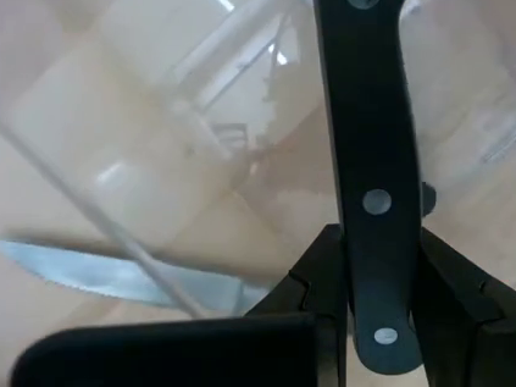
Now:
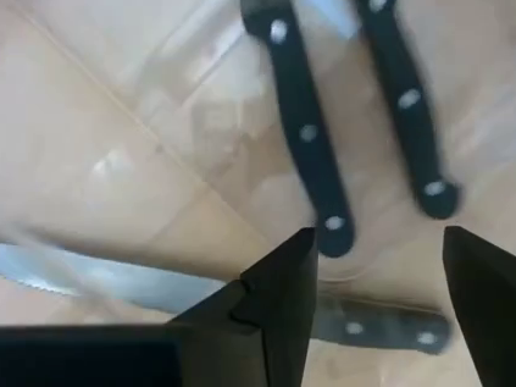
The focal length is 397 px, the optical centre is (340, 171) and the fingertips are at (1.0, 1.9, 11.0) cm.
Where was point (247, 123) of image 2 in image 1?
[270, 131]
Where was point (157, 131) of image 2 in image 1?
[188, 134]
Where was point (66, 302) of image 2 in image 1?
[91, 298]
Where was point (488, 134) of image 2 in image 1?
[476, 153]
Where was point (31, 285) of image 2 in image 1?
[64, 284]
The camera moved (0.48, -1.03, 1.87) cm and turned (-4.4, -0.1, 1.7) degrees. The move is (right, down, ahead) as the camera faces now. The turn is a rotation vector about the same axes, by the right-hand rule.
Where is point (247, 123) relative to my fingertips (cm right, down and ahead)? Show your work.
Match in image 1: (270, 131)
Lens distortion: small
With the camera's turn undone = (270, 131) rotated by (4.4, 0.1, -1.7) degrees = (268, 102)
Disparity in x = 268 − 247 = 21 px
Pixels from centre = 268 − 340 = -72 px
Depth = (focal length × move right − pixels from centre × move ahead) ÷ disparity = (397 × 0.48 − (-72) × 1.87) ÷ 21 = (190.56 − (-134.64)) ÷ 21 = 325.2 ÷ 21 = 15.5 cm
Right of the camera = (x − centre x) × depth ÷ focal length = (247 − 340) × 15.5 ÷ 397 = -3.6 cm
Down from the camera = (y − centre y) × depth ÷ focal length = (123 − 171) × 15.5 ÷ 397 = -1.9 cm
From the fingertips = (right, down, depth) − fingertips = (-3.6, -1.9, 15.5) − (1.0, 1.9, 11.0) = (-4.6, -3.8, 4.5) cm
Between the fingers? no
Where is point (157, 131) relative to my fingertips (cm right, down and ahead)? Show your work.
Match in image 1: (188, 134)
Lens distortion: small
With the camera's turn undone = (188, 134) rotated by (4.4, 0.1, -1.7) degrees = (186, 108)
Disparity in x = 186 − 157 = 29 px
Pixels from centre = 186 − 340 = -154 px
Depth = (focal length × move right − pixels from centre × move ahead) ÷ disparity = (397 × 0.48 − (-154) × 1.87) ÷ 29 = (190.56 − (-287.98)) ÷ 29 = 478.54 ÷ 29 = 16.5 cm
Right of the camera = (x − centre x) × depth ÷ focal length = (157 − 340) × 16.5 ÷ 397 = -7.6 cm
Down from the camera = (y − centre y) × depth ÷ focal length = (131 − 171) × 16.5 ÷ 397 = -1.7 cm
From the fingertips = (right, down, depth) − fingertips = (-7.6, -1.7, 16.5) − (1.0, 1.9, 11.0) = (-8.6, -3.6, 5.5) cm
Between the fingers? no
